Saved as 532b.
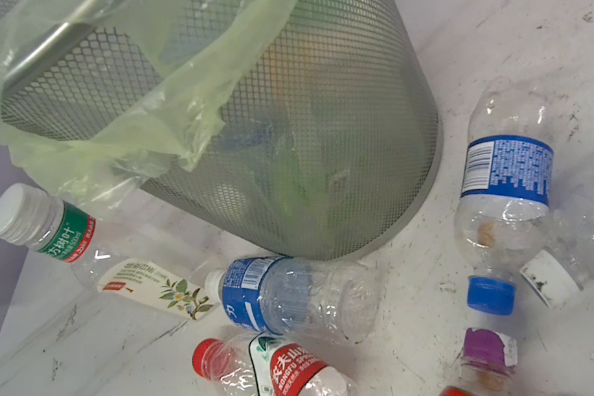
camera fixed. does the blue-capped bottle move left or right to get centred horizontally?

left

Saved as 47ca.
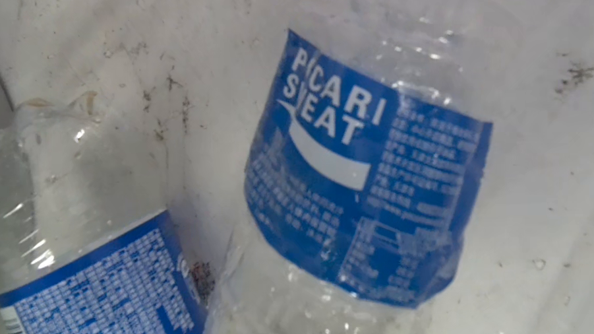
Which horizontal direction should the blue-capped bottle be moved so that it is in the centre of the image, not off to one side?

right

